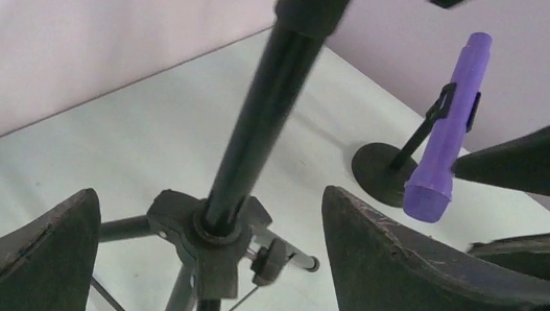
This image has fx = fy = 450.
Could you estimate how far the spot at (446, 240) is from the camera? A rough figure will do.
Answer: Maybe 65 centimetres.
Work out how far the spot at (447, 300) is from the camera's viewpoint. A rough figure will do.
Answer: It's about 7 centimetres away.
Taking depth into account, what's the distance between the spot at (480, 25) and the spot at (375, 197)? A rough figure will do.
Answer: The distance is about 34 centimetres.
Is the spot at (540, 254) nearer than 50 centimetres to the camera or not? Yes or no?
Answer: Yes
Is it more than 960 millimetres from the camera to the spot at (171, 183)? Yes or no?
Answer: No
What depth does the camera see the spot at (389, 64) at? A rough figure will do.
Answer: Roughly 87 centimetres.
